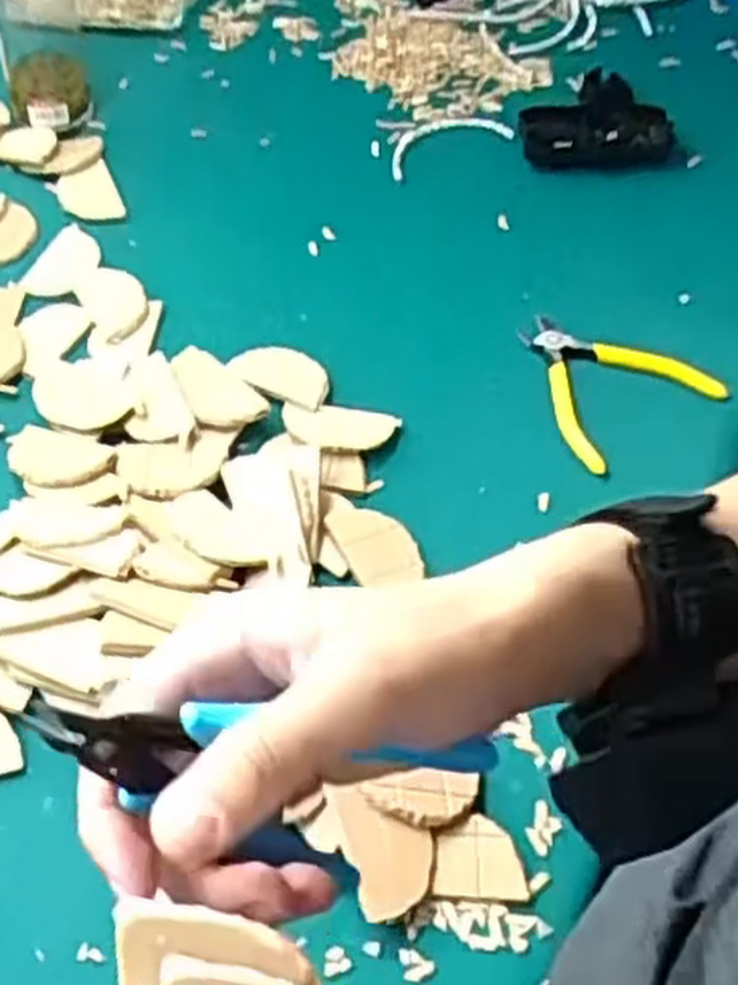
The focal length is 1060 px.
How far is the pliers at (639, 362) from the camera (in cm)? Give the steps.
Edge pixels: (527, 342), (608, 472)
Physical size across the line of sight ≈ 9.8 cm
Size in the image = √((608 − 527)² + (472 − 342)²) = 153 px
Depth = focal length × physical size ÷ size in the image = 1060 × 9.8 ÷ 153 = 67.9 cm
